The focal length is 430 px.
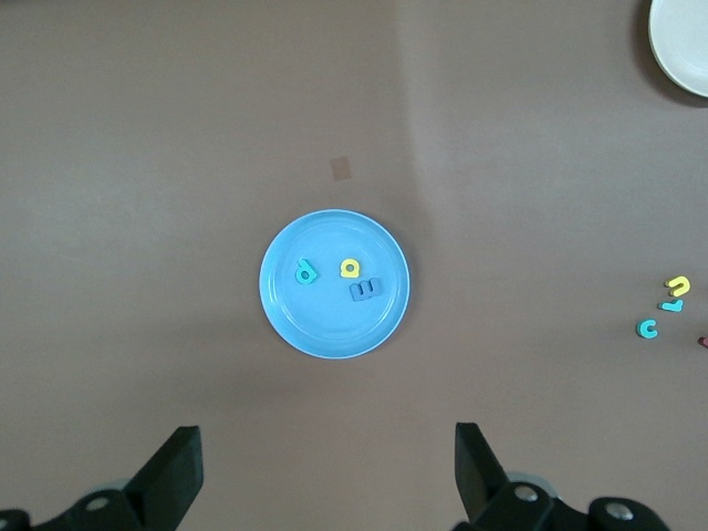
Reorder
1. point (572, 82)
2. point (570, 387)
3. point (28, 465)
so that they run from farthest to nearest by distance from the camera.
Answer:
point (28, 465) > point (570, 387) > point (572, 82)

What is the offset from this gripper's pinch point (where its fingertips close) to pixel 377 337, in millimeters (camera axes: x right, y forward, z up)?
(37, 410, -28)

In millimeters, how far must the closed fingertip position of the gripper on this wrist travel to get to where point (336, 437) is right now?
475

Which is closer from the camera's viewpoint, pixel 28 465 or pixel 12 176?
pixel 12 176

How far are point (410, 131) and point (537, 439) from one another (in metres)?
0.457

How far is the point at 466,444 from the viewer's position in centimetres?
13.3

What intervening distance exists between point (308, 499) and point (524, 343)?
38.0 cm

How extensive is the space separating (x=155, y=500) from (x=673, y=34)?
712 millimetres

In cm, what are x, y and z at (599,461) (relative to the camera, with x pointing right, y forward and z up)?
(33.7, 59.2, -26.7)

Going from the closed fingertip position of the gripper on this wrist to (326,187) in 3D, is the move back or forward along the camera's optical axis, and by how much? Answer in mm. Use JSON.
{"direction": "forward", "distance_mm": 411}

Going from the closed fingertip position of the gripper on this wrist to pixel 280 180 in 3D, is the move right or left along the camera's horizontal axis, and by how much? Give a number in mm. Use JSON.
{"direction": "left", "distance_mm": 93}

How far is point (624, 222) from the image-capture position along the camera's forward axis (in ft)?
1.842

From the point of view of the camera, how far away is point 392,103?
0.561m

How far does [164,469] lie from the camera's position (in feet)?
0.397

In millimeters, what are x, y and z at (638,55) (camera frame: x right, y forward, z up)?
(359, 543, 274)

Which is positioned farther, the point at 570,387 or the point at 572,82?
the point at 570,387

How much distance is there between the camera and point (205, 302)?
0.597 metres

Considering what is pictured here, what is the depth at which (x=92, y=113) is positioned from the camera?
1.903 ft

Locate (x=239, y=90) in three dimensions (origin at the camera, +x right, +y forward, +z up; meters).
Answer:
(-0.157, 0.568, 0.240)

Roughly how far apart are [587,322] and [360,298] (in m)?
0.310

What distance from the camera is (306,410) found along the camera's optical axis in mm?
604

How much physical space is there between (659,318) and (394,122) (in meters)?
0.441

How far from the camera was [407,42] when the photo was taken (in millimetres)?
553

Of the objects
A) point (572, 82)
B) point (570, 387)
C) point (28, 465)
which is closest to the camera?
point (572, 82)

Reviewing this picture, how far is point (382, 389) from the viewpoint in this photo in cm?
59.7

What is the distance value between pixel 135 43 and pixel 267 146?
0.224 metres

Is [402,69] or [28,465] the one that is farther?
[28,465]
